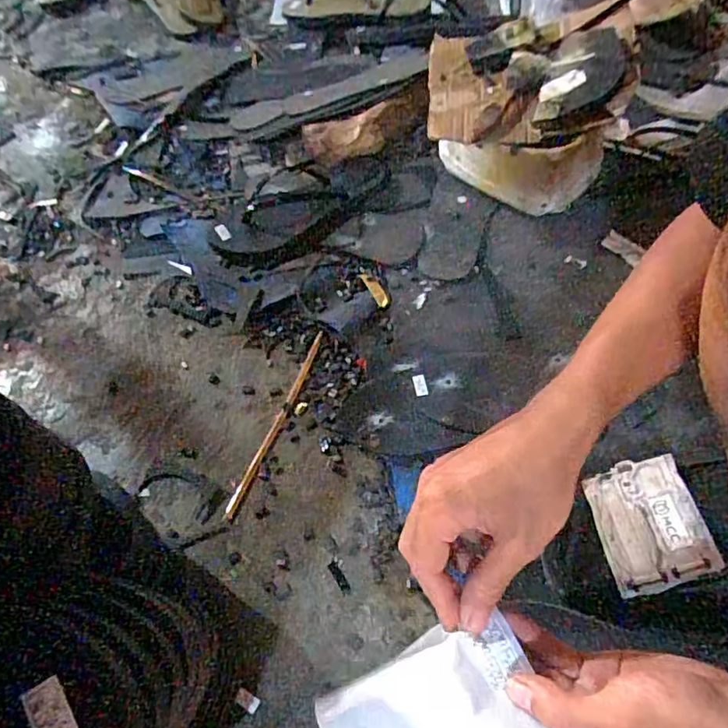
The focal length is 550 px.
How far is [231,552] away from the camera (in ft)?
1.69

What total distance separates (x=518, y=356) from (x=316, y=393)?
220 mm

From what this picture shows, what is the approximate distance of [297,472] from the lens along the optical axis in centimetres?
55.9

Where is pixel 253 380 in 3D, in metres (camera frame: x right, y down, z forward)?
(-0.125, 0.022, 0.623)

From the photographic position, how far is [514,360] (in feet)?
1.93

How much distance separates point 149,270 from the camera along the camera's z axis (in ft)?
2.32

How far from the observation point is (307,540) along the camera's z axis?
52.3cm

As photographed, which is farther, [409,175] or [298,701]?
[409,175]

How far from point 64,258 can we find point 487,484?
65.2 cm

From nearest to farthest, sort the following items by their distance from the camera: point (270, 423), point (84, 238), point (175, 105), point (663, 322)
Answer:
point (663, 322) < point (270, 423) < point (84, 238) < point (175, 105)

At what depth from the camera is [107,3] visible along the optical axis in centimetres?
96.4

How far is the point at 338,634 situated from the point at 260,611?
2.95 inches

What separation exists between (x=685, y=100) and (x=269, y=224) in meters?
0.58

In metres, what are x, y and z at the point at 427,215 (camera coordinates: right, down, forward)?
(0.077, -0.178, 0.708)

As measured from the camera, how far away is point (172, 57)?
0.90 metres

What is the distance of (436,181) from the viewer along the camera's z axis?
74.1 centimetres

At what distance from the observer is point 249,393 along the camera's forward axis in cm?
61.4

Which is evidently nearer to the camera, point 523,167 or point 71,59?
point 523,167

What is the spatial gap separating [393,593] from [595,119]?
0.52m

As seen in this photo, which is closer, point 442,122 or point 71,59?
point 442,122

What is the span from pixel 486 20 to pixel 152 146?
22.22 inches

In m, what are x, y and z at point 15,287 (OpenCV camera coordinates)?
(-0.437, -0.091, 0.705)

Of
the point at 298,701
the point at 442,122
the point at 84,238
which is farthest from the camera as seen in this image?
the point at 84,238
